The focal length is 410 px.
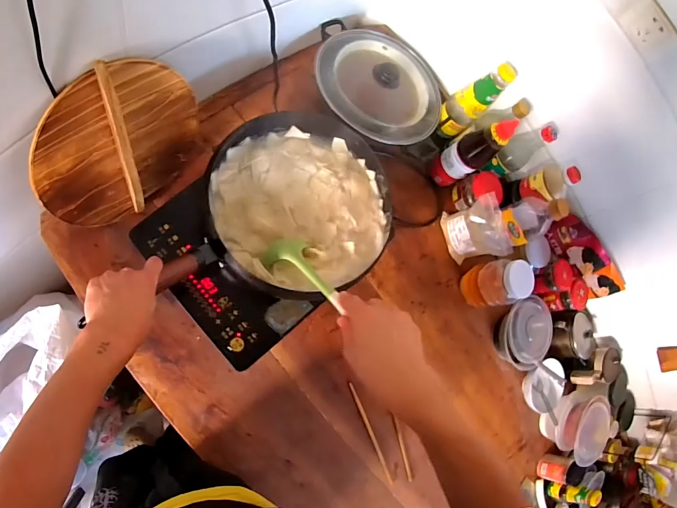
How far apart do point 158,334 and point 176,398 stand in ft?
0.378

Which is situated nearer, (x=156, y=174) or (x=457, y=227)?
(x=156, y=174)

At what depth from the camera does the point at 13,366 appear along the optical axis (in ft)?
2.531

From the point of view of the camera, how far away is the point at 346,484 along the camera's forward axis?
0.685 metres

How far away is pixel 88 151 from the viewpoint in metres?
0.473

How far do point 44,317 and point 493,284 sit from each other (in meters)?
0.835

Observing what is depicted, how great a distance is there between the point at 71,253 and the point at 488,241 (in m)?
0.773

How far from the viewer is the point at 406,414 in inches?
14.01

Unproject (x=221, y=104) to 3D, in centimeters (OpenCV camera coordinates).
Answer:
(-21.6, -28.9, 72.5)

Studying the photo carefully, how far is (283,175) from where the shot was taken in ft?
2.152

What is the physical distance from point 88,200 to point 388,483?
741mm

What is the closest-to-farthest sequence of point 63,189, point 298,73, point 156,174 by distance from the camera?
1. point 63,189
2. point 156,174
3. point 298,73

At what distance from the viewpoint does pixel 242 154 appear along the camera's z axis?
2.113 ft

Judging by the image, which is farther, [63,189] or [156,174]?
[156,174]

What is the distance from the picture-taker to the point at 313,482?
0.674 meters

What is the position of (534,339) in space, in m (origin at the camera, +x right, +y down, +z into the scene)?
(0.440, 0.182, 0.820)

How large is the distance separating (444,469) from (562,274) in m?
0.589

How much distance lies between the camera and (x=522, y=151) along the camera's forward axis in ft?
2.426

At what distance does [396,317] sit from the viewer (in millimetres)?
398

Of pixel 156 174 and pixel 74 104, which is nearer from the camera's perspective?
pixel 74 104

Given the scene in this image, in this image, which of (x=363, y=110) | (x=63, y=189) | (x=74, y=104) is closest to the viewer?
(x=74, y=104)

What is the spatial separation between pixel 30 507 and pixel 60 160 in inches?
16.83

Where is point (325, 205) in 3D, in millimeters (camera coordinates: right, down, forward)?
(-21, -78, 667)
